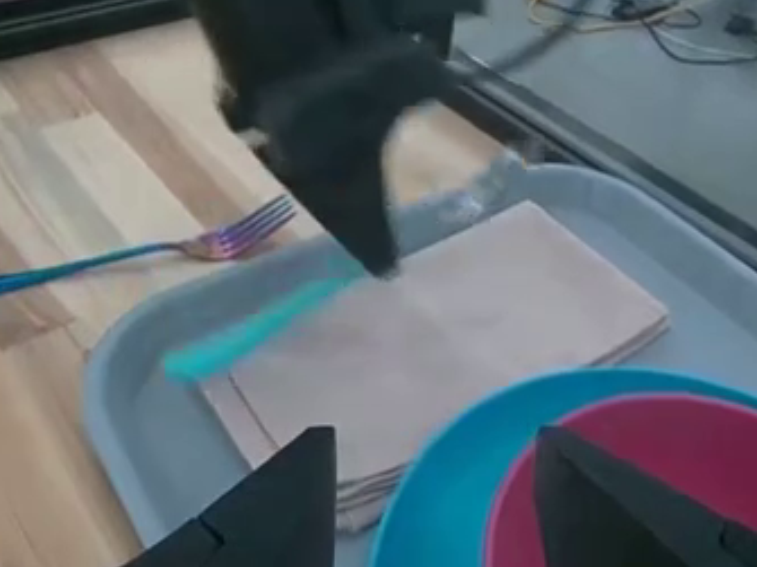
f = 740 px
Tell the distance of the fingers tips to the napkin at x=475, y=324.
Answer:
292 mm.
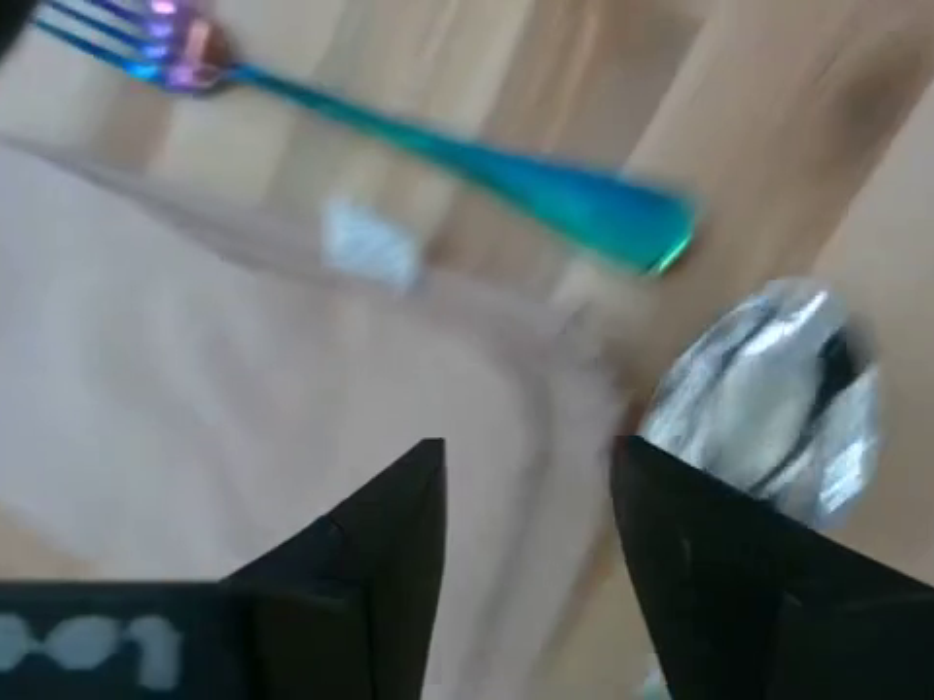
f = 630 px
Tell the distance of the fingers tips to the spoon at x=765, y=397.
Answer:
48 mm.
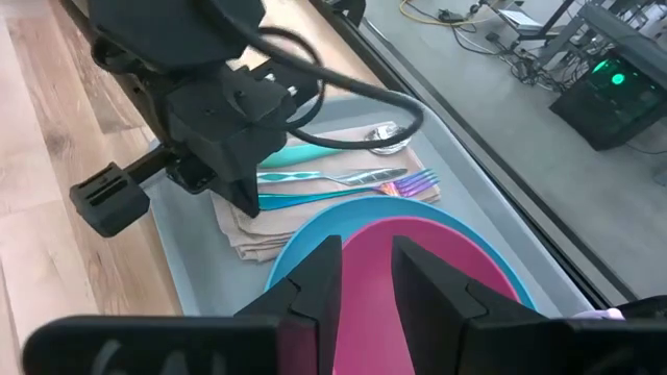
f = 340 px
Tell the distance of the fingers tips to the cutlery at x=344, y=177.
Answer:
262 mm.
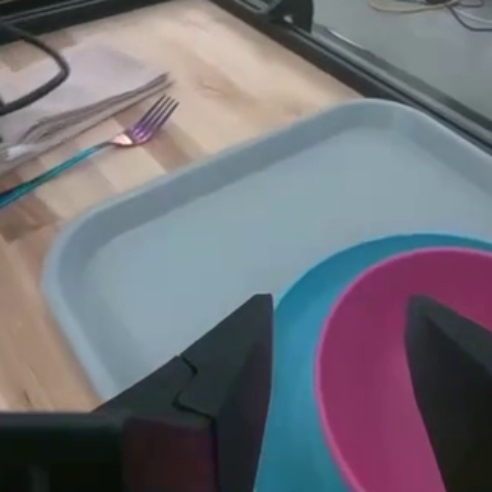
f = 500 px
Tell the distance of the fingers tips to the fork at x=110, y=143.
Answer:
381 mm.
